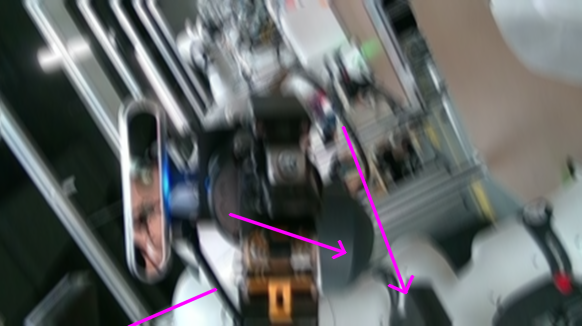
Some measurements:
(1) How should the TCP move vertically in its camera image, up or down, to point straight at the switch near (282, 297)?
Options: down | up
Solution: down
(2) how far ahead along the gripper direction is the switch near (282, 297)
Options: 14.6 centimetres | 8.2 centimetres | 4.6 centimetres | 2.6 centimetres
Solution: 14.6 centimetres
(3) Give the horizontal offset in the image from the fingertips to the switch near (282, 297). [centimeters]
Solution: right by 0.8 centimetres
